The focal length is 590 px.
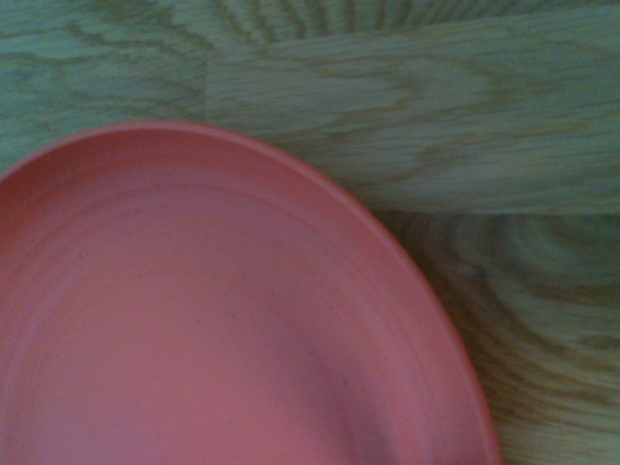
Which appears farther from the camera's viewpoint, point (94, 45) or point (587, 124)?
point (94, 45)

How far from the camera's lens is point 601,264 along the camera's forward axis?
0.147 metres

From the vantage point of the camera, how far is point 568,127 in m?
0.152

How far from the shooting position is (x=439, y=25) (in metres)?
0.166

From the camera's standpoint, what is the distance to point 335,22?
0.585 feet

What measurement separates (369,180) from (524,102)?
0.046m

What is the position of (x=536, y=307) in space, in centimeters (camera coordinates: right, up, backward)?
(5.8, -2.1, -15.2)

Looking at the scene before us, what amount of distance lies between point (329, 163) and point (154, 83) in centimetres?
7.3

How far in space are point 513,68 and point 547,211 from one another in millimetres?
39

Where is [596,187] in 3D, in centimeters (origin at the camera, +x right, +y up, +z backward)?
(7.1, 1.0, -14.8)

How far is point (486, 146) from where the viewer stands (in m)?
0.159

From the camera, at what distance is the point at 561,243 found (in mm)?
151

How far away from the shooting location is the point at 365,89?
173mm

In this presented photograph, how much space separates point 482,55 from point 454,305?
0.224ft

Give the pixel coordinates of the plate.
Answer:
(194, 320)

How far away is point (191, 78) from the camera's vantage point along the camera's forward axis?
0.198 meters
